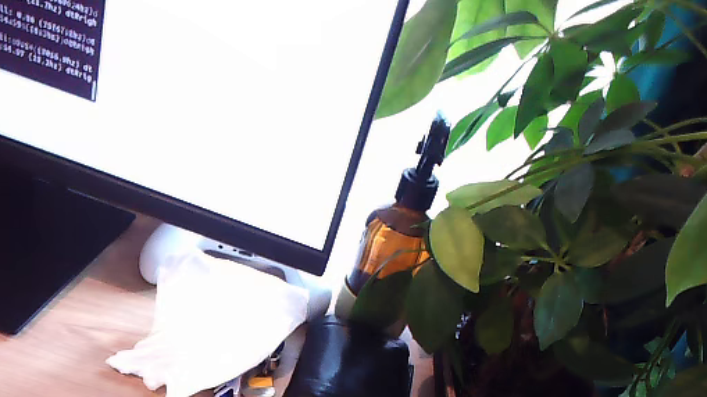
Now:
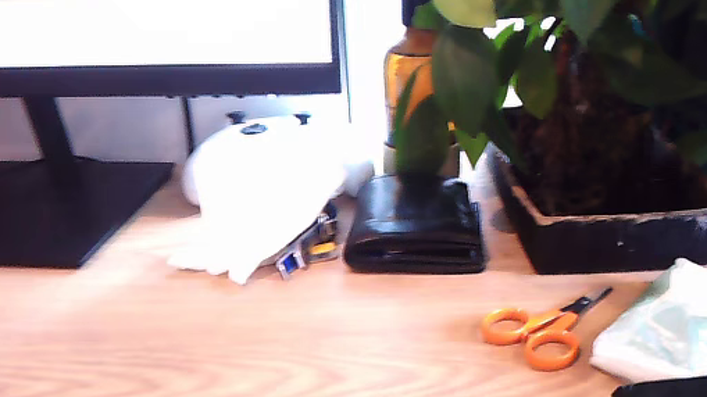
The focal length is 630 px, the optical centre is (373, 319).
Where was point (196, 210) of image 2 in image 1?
[149, 287]
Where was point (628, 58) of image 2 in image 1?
[574, 345]
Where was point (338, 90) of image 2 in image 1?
[321, 272]
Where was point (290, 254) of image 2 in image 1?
[230, 390]
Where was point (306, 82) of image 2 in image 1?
[294, 258]
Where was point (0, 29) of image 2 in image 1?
[4, 102]
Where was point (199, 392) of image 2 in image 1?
out of view
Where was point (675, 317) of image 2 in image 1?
out of view
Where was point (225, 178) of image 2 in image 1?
[189, 295]
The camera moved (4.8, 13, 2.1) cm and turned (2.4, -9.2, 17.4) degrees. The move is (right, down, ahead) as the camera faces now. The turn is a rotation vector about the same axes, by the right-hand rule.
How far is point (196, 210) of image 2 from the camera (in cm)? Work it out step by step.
Same point in image 1: (149, 287)
Lens distortion: small
Without the rotation = (149, 287) rotated by (-2.4, 9.2, -17.4) degrees = (261, 365)
Disparity in y = 365 − 210 = 155 px
Pixels from centre = 365 − 319 = 46 px
Depth = (focal length × move down − pixels from centre × move ahead) / disparity = (630 × 13 − 46 × 2.1) / 155 = (8190 − 96.6) / 155 = 8093.4 / 155 = 52.2 cm
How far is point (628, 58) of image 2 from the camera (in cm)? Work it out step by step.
Same point in image 1: (574, 345)
Lens distortion: small
Without the rotation = (574, 345) rotated by (-2.4, 9.2, -17.4) degrees = (694, 292)
Disparity in y = 292 − 58 = 234 px
Pixels from centre = 292 − 319 = -27 px
Depth = (focal length × move down − pixels from centre × move ahead) / disparity = (630 × 13 − (-27) × 2.1) / 234 = (8190 − (-56.7)) / 234 = 8246.7 / 234 = 35.2 cm
